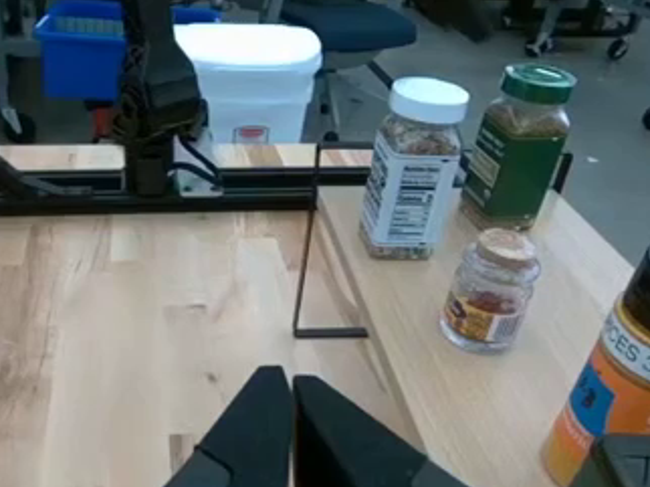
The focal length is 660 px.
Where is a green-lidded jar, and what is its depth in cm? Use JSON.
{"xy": [523, 128], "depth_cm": 42.3}
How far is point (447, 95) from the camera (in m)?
0.38
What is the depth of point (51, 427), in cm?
49.4
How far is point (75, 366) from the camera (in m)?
0.55
